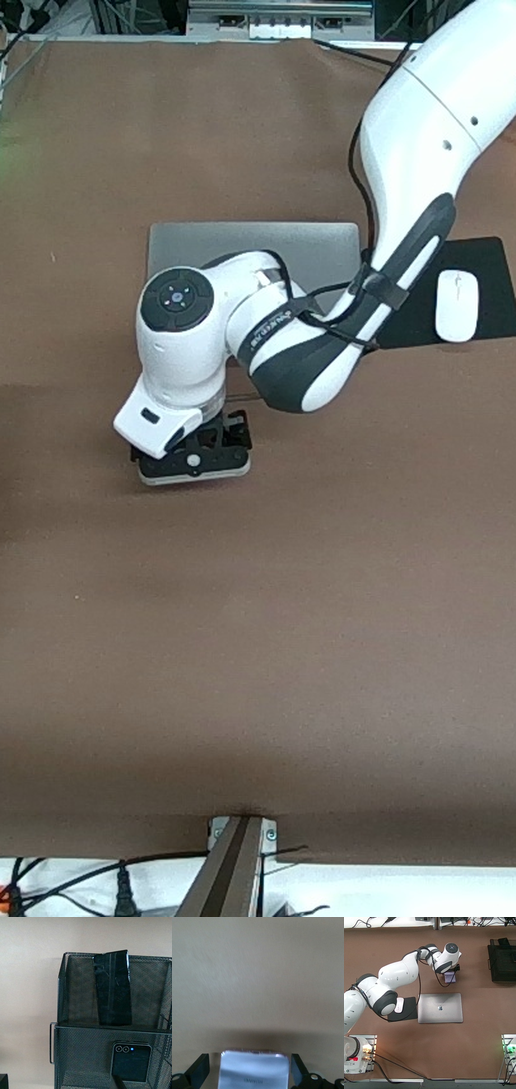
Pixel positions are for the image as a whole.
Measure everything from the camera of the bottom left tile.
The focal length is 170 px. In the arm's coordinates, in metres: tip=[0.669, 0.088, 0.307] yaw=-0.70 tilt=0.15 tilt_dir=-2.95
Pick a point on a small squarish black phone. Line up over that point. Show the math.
Small squarish black phone: at (131, 1062)
Going straight down, the gripper lands at: (73, 1029)
Offset right in the picture ≈ 0.110 m
Offset up in the picture ≈ -0.070 m
Picture right, in the arm's axes = (cos(yaw), sin(yaw)) = (cos(-0.70), sin(-0.70)) = (0.765, -0.644)
Picture up, in the arm's axes = (-sin(yaw), cos(yaw)) = (0.644, 0.765)
Move = offset right · picture right + offset up · picture up = 0.110 · (0.765, -0.644) + (-0.070) · (0.644, 0.765) = (0.039, -0.124) m
New position = tip + move = (0.669, 0.088) + (0.039, -0.124) = (0.708, -0.036) m
Distance to move = √(0.039² + (-0.124)²) = 0.130 m
Lined up before the move (within 0.02 m)? 0.130 ≥ 0.02, so no
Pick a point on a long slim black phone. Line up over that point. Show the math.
Long slim black phone: at (113, 988)
Going straight down, the gripper lands at: (73, 1029)
Offset right in the picture ≈ 0.077 m
Offset up in the picture ≈ 0.069 m
Picture right, in the arm's axes = (cos(yaw), sin(yaw)) = (cos(-0.70), sin(-0.70)) = (0.765, -0.644)
Picture up, in the arm's axes = (-sin(yaw), cos(yaw)) = (0.644, 0.765)
Move = offset right · picture right + offset up · picture up = 0.077 · (0.765, -0.644) + 0.069 · (0.644, 0.765) = (0.103, 0.003) m
New position = tip + move = (0.669, 0.088) + (0.103, 0.003) = (0.772, 0.091) m
Distance to move = √(0.103² + 0.003²) = 0.103 m
Lined up before the move (within 0.02 m)? 0.103 ≥ 0.02, so no
